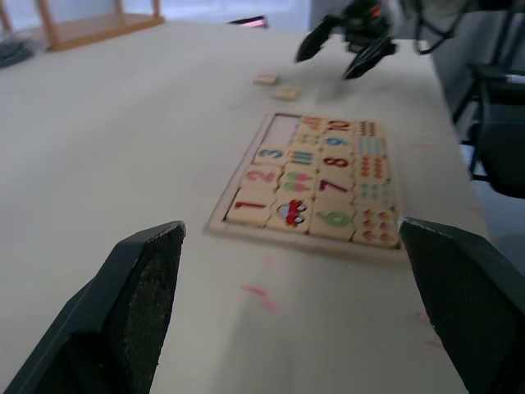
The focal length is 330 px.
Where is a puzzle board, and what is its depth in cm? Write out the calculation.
Position in the image: (312, 186)
Endpoints: (237, 168), (401, 196)
Size in the image = sqrt((401 - 237)^2 + (196 - 168)^2) = 166 px
Actual size ≈ 12.9 cm
Distance = focal length * actual size / size in the image = 330 * 12.9 / 166 = 25.6 cm
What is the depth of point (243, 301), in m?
0.170
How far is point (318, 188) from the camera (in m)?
0.243
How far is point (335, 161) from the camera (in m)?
0.275
